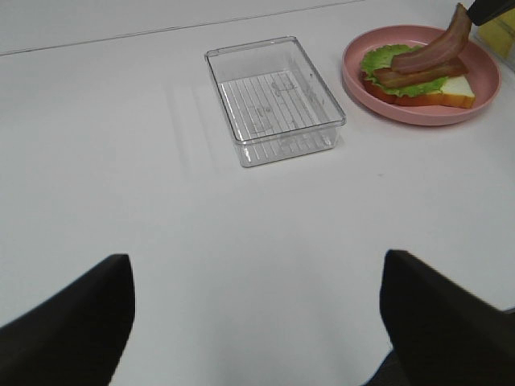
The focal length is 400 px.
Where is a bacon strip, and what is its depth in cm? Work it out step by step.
Position in the image: (392, 80)
Edge pixels: (378, 79), (466, 66)
Apparent size = sqrt((466 - 378)**2 + (79 - 66)**2) = 89 px
Real size ~ 12.1 cm
Distance = focal length * real size / apparent size = 400 * 12.1 / 89 = 54.4 cm
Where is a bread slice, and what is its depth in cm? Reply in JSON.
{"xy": [455, 94], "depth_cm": 51.6}
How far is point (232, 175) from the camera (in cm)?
46.6
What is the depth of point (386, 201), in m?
0.438
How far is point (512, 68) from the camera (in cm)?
58.7
